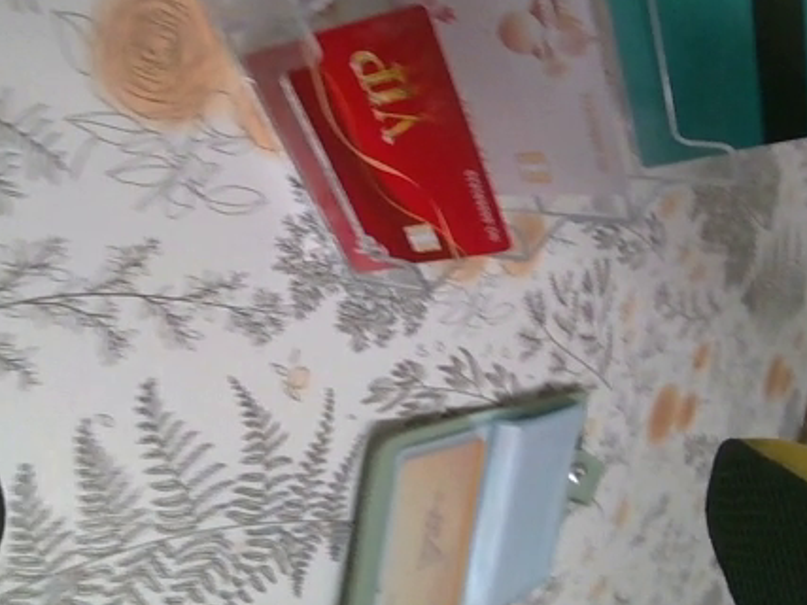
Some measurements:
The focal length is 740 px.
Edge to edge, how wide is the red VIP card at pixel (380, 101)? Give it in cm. 4.2 cm.
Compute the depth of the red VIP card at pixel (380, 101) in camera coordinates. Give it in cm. 20.2 cm.
